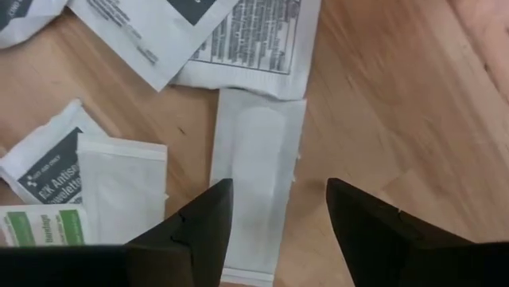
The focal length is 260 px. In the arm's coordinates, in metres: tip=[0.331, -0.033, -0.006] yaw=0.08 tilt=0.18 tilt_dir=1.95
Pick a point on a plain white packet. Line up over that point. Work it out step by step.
Plain white packet: at (258, 126)
Where the gripper would land: (283, 186)
Offset right in the picture ~ -0.011 m
Offset up in the picture ~ 0.026 m
Picture right, in the arm's axes = (cos(yaw), sin(yaw)) = (cos(0.08), sin(0.08)) = (0.997, 0.080)
Picture up, in the arm's axes = (-sin(yaw), cos(yaw)) = (-0.080, 0.997)
Move = offset right * picture right + offset up * picture up = -0.011 * (0.997, 0.080) + 0.026 * (-0.080, 0.997) = (-0.013, 0.025) m
Goal = tip + move = (0.331, -0.033) + (-0.013, 0.025) = (0.318, -0.008) m
Length of the move = sqrt((-0.013)**2 + 0.025**2) = 0.028 m
Lined up already (within 0.02 m)? 0.028 >= 0.02, so no
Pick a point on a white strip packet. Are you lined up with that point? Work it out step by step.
White strip packet: at (257, 60)
Where the gripper would land: (283, 186)
Offset right in the picture ~ -0.012 m
Offset up in the picture ~ 0.051 m
Picture right, in the arm's axes = (cos(yaw), sin(yaw)) = (cos(0.08), sin(0.08)) = (0.997, 0.080)
Picture up, in the arm's axes = (-sin(yaw), cos(yaw)) = (-0.080, 0.997)
Move = offset right * picture right + offset up * picture up = -0.012 * (0.997, 0.080) + 0.051 * (-0.080, 0.997) = (-0.016, 0.050) m
Goal = tip + move = (0.331, -0.033) + (-0.016, 0.050) = (0.315, 0.017) m
Length of the move = sqrt((-0.016)**2 + 0.050**2) = 0.052 m
Lined up (within 0.02 m)? 0.052 >= 0.02, so no
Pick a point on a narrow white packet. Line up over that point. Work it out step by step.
Narrow white packet: at (40, 168)
Where the gripper would land: (283, 186)
Offset right in the picture ~ -0.104 m
Offset up in the picture ~ 0.007 m
Picture right, in the arm's axes = (cos(yaw), sin(yaw)) = (cos(0.08), sin(0.08)) = (0.997, 0.080)
Picture up, in the arm's axes = (-sin(yaw), cos(yaw)) = (-0.080, 0.997)
Move = offset right * picture right + offset up * picture up = -0.104 * (0.997, 0.080) + 0.007 * (-0.080, 0.997) = (-0.104, -0.001) m
Goal = tip + move = (0.331, -0.033) + (-0.104, -0.001) = (0.227, -0.034) m
Length of the move = sqrt((-0.104)**2 + (-0.001)**2) = 0.104 m
Lined up already (within 0.02 m)? 0.104 >= 0.02, so no
